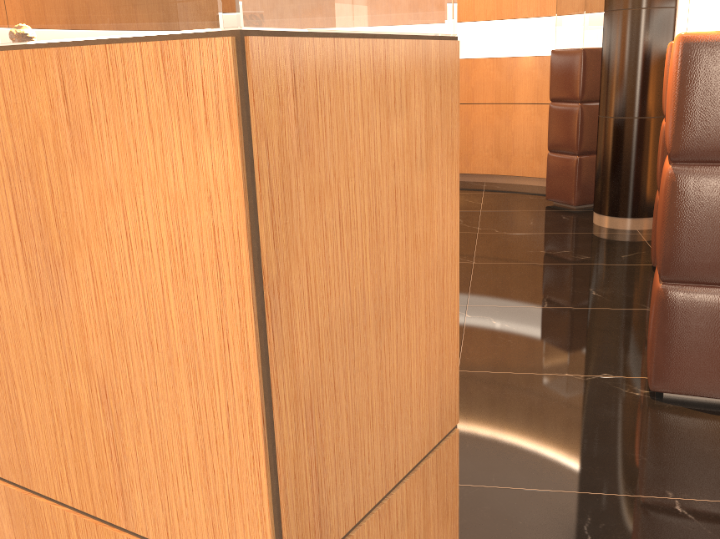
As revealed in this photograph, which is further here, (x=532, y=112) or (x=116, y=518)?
(x=532, y=112)

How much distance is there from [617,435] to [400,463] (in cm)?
224

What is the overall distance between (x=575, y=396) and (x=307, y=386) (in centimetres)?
274

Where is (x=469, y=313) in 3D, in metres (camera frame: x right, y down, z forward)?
(0.64, 0.26, 4.34)

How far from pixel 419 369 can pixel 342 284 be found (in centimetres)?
22

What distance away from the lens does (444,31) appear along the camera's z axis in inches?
34.2

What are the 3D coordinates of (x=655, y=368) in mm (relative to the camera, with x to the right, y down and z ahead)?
(1251, 420, 3115)

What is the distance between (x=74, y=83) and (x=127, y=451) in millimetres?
375

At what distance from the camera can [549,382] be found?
3364 millimetres

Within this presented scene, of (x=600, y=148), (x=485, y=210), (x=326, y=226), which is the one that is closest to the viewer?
(x=326, y=226)

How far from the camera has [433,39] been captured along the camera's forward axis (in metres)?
0.85

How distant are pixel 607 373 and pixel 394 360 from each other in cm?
285

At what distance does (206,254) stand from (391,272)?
9.4 inches

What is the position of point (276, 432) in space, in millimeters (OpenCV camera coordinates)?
(-75, 148, 668)

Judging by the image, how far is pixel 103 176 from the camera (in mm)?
690

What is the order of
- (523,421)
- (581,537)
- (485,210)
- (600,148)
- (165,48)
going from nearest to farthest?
(165,48)
(581,537)
(523,421)
(600,148)
(485,210)

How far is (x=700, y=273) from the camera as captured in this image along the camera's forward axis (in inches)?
116

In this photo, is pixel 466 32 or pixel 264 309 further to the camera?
pixel 466 32

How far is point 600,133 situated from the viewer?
6.30m

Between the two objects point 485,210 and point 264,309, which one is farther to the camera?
point 485,210

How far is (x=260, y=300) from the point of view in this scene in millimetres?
632

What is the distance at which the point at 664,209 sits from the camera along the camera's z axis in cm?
295

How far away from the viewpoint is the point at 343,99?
2.28 ft
